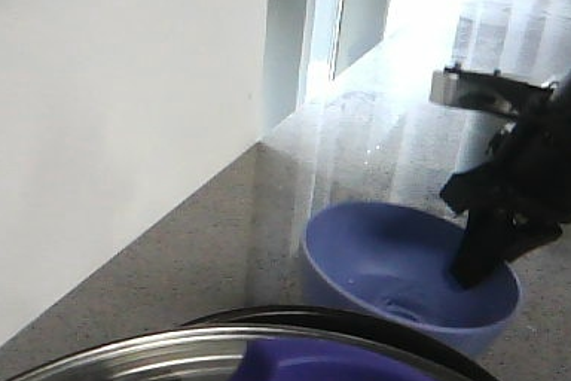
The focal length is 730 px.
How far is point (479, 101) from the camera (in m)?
0.532
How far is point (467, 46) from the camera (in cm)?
137.7
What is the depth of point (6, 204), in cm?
45.6
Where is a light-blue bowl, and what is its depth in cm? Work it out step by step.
Position in the image: (378, 258)
Edges: (303, 236), (516, 307)
Size in the image = √((516 − 303)² + (307 − 236)²) = 225 px
Real size ≈ 15.1 cm
Depth = focal length × real size / size in the image = 730 × 15.1 / 225 = 49.0 cm
